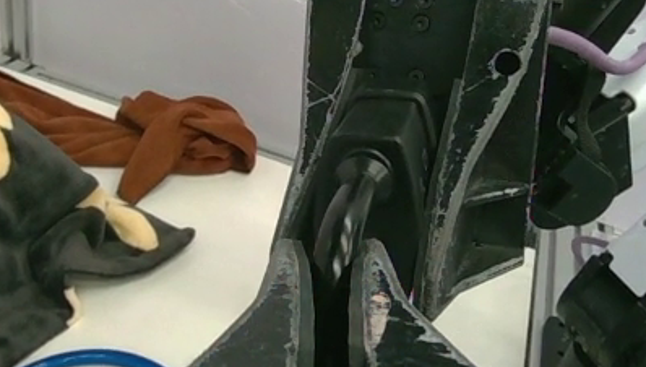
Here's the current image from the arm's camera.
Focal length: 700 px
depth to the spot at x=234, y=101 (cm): 90
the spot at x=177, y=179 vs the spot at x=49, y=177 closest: spot at x=49, y=177
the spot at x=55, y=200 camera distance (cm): 60
